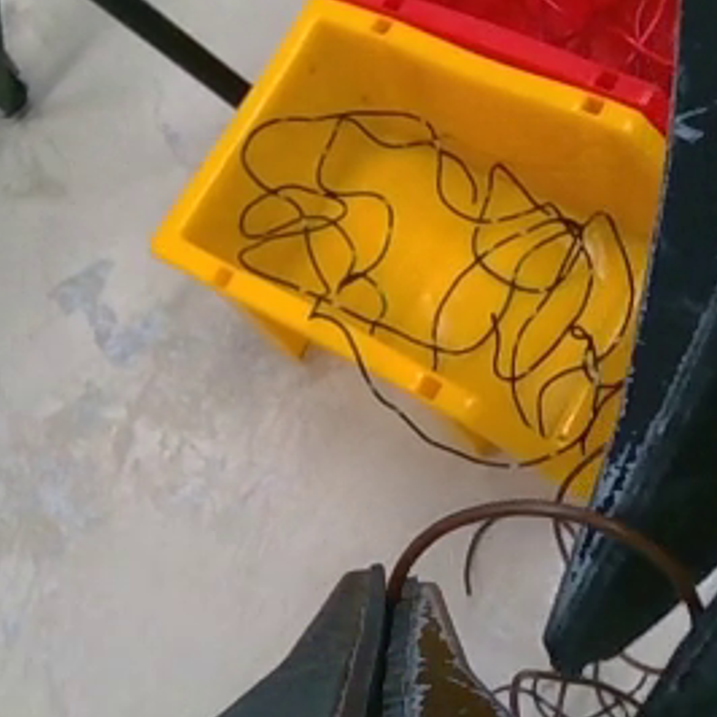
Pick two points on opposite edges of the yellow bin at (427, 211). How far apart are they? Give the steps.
Physical size ≈ 12.3 cm
Edge pixels: (366, 379), (485, 61)
Apparent size = √((485 - 366)² + (379 - 61)²) = 340 px
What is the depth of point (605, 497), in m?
0.128
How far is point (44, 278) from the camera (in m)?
0.483
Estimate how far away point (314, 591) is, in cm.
41.4
